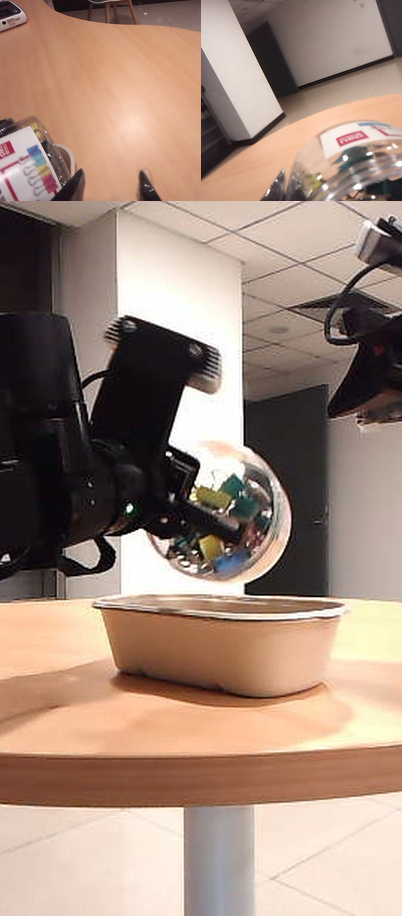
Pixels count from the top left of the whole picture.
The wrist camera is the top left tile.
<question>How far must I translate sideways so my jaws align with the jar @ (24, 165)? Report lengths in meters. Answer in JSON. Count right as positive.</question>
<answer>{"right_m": -0.076}</answer>
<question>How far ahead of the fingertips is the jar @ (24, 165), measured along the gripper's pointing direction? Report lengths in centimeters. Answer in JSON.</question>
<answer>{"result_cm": 4.2}</answer>
